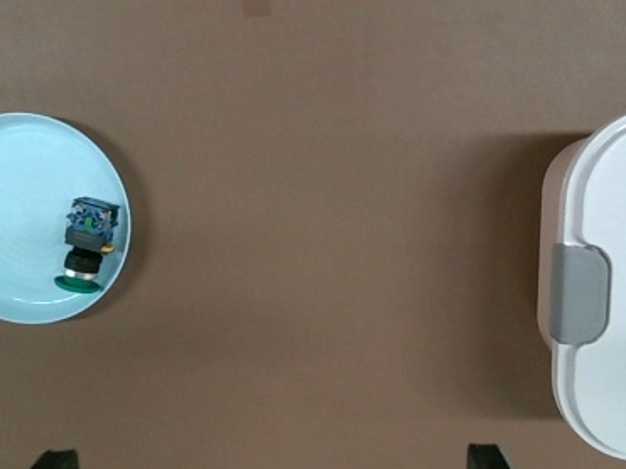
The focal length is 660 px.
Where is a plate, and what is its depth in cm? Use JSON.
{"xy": [7, 174], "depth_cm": 57.5}
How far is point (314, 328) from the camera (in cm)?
58.6
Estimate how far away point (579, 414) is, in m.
0.427
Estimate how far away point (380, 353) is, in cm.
58.7
